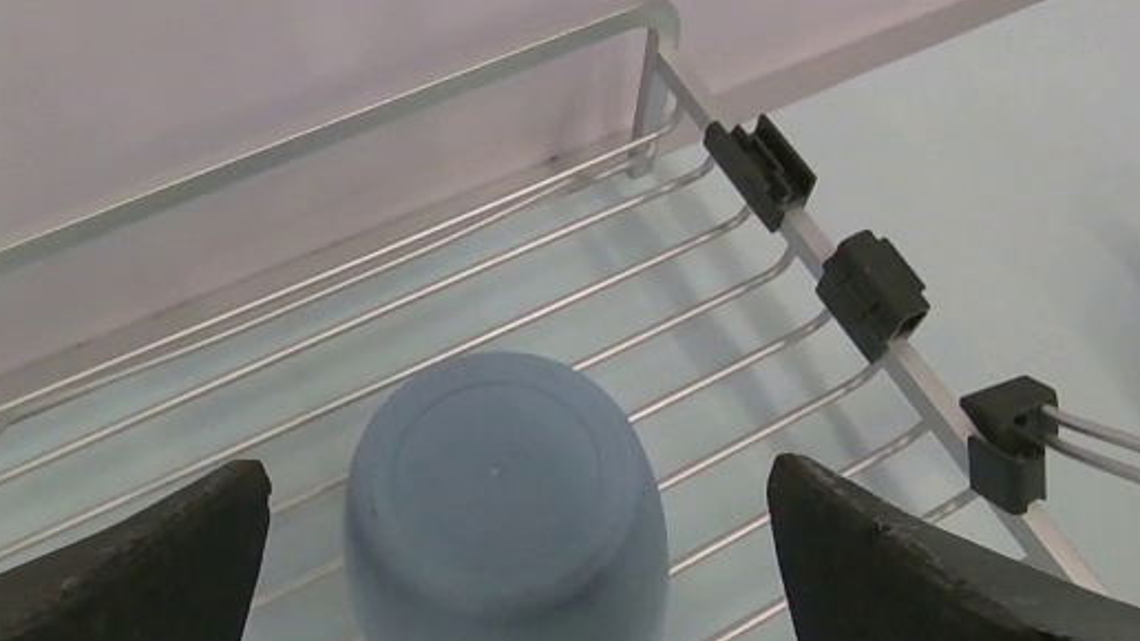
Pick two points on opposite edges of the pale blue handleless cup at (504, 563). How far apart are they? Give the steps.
Actual size ≈ 5.8 cm
Endpoints: (345, 563), (668, 563)
Apparent size = 668 - 345 = 323 px
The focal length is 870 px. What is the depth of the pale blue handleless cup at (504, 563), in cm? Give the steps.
Depth = focal length · actual size / apparent size = 870 · 5.8 / 323 = 15.6 cm
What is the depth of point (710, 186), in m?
0.364
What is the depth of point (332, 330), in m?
0.327
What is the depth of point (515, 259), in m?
0.347
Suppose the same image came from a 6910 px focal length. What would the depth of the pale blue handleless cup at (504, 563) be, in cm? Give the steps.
Depth = focal length · actual size / apparent size = 6910 · 5.8 / 323 = 124.1 cm
